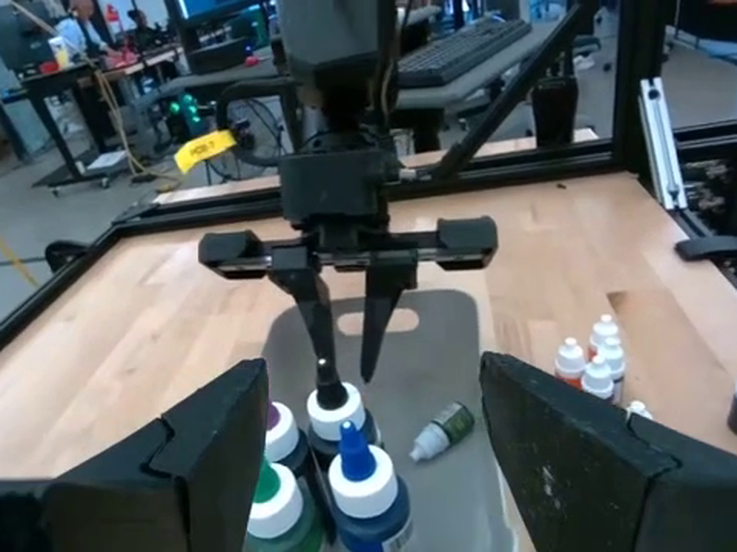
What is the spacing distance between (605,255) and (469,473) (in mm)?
295

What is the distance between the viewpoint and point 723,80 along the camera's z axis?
3324mm

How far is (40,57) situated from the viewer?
4030 millimetres

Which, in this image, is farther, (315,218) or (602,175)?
(602,175)

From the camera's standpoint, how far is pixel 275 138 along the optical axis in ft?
11.412

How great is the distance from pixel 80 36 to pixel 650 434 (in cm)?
513.9

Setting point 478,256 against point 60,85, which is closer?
point 478,256

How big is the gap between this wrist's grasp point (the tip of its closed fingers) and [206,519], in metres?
0.050

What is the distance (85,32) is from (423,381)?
4962 mm

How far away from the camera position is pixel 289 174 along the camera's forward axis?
0.255 metres

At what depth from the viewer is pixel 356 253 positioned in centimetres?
30.0

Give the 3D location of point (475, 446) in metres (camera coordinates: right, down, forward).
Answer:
(0.071, 0.115, 0.340)

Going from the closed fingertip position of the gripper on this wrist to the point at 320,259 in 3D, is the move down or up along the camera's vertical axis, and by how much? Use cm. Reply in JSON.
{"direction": "up", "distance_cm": 3.0}

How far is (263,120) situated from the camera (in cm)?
350.8

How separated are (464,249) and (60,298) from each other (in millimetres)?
585

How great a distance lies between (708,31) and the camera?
3.960 metres

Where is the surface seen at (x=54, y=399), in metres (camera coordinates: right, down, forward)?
(-0.304, 0.120, 0.452)

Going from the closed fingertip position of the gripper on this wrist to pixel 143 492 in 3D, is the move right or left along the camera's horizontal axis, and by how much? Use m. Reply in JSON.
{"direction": "left", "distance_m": 0.024}

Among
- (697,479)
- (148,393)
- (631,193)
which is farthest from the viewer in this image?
(631,193)

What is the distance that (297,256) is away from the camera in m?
0.303

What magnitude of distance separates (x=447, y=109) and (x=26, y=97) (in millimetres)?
4436

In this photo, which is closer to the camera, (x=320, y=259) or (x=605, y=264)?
(x=320, y=259)

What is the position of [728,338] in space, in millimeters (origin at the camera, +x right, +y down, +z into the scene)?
(268, 47, 394)

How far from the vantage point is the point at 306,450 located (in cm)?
24.7

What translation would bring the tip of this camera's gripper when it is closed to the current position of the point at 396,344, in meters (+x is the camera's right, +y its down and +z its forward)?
(0.020, 0.031, 0.264)

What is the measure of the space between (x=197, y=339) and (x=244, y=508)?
44.3 cm

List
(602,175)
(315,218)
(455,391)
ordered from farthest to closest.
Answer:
1. (602,175)
2. (455,391)
3. (315,218)
